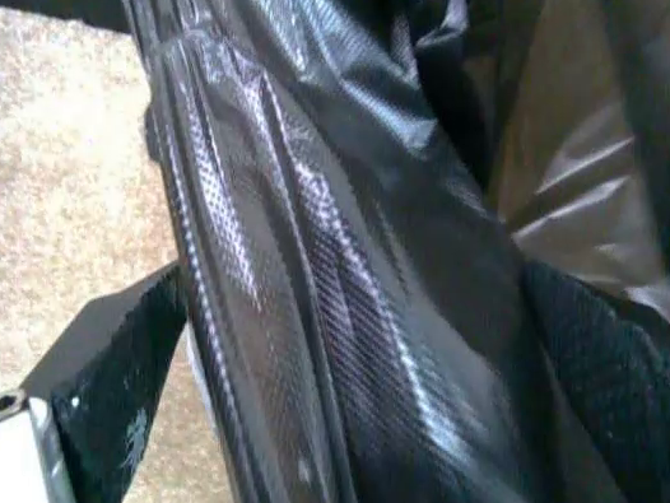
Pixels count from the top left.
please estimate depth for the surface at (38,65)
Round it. about 37 centimetres
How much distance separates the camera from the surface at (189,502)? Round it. about 30 centimetres
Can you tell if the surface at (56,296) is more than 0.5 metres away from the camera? no
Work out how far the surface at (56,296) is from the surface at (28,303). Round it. about 2 centimetres
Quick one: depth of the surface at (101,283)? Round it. about 33 centimetres
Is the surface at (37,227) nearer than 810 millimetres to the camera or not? yes
